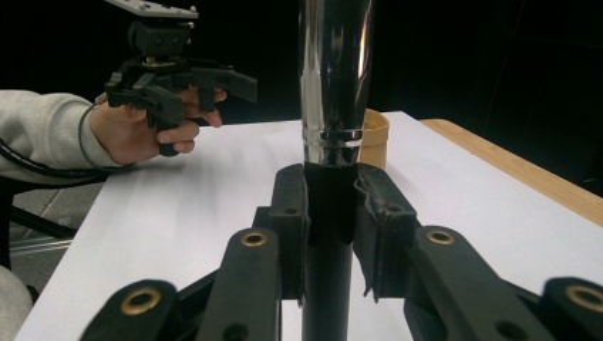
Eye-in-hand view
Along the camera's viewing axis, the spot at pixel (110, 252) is 26.9 centimeters out.
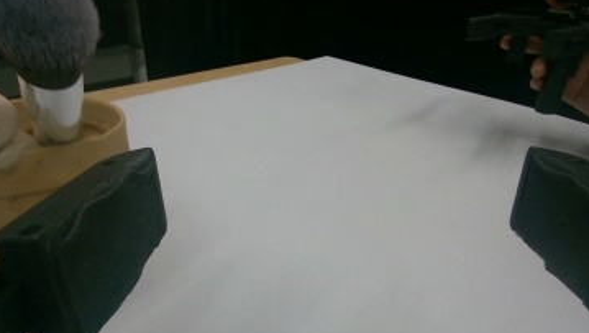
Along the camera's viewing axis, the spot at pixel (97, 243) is 6.6 centimeters out.
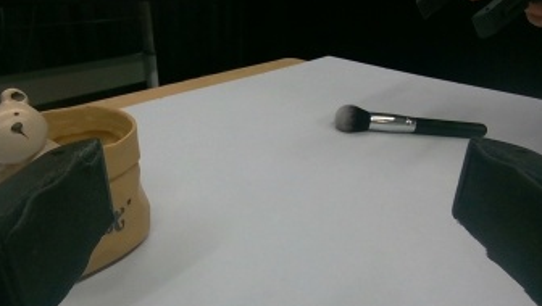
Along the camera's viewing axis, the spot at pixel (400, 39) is 101.4 centimeters out.
